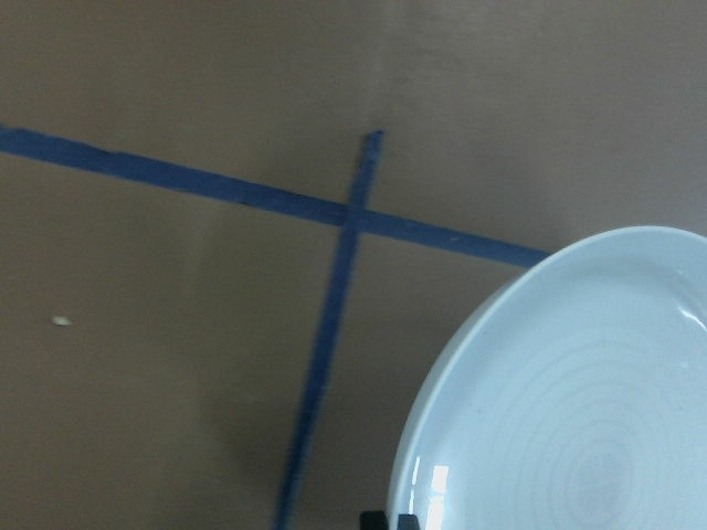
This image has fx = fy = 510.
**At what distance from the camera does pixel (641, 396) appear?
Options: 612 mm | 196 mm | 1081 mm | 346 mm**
196 mm

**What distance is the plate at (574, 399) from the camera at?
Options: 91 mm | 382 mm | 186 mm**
186 mm

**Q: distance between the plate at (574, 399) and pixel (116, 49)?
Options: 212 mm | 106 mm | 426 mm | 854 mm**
212 mm

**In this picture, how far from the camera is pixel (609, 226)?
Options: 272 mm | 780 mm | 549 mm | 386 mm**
272 mm

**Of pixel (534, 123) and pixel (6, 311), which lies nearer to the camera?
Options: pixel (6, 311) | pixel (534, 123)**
pixel (6, 311)

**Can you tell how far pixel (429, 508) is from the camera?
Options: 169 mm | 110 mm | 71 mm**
169 mm

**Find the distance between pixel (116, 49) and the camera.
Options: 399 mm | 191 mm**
191 mm

